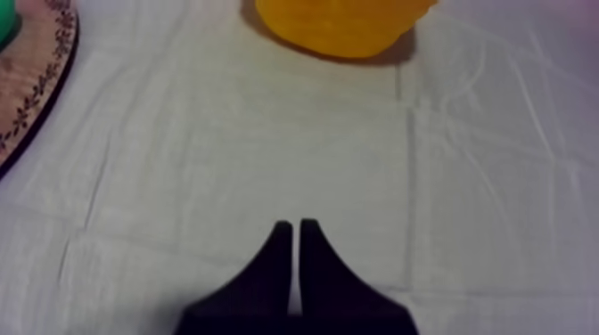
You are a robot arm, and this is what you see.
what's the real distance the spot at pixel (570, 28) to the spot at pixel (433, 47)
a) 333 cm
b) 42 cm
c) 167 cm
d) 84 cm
b) 42 cm
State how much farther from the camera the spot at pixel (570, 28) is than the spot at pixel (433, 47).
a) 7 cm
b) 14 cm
b) 14 cm
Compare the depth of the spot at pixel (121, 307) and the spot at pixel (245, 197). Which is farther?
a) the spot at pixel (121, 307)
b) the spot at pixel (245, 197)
b) the spot at pixel (245, 197)
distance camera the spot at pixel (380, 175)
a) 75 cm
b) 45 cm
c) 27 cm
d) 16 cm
c) 27 cm
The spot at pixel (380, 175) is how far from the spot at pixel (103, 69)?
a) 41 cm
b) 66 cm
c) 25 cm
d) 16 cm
c) 25 cm
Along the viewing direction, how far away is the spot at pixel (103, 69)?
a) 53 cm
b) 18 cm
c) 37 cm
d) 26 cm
d) 26 cm
